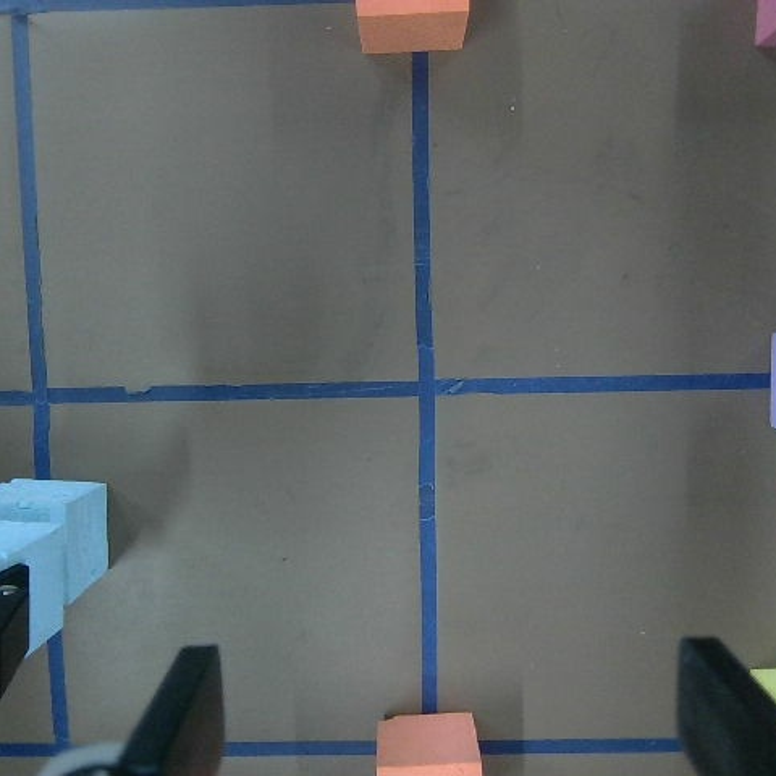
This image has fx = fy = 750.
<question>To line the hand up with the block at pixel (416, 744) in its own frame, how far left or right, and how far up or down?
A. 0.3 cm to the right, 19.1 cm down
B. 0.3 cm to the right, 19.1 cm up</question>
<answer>A</answer>
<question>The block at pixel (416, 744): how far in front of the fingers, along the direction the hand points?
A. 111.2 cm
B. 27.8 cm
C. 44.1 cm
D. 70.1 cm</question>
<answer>B</answer>
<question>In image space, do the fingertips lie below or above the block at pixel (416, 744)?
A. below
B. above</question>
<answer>B</answer>
